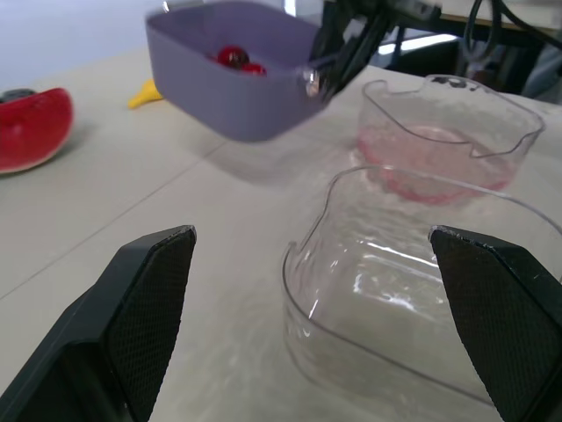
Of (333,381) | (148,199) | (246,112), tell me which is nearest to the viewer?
(333,381)

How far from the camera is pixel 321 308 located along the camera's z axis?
0.798ft

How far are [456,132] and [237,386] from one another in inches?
14.84

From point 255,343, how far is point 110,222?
175mm

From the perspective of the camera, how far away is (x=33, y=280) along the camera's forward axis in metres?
0.25

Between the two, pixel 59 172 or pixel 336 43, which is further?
pixel 59 172

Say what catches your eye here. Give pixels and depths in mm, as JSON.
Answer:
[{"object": "banana", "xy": [145, 92], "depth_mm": 482}]

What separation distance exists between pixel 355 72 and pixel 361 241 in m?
0.14

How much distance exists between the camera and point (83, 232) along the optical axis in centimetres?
29.3

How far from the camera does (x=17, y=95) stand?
1.324 ft

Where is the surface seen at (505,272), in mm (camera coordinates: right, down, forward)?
(45, 13, 69)

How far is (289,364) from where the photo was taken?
0.682 feet

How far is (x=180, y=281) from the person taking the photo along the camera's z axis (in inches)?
3.38

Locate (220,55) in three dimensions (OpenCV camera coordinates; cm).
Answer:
(-6.3, -15.9, 35.4)

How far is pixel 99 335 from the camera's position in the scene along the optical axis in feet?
0.18

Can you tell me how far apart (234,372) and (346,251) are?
0.13 m

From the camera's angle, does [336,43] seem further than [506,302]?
Yes

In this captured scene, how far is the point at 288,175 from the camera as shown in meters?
0.37
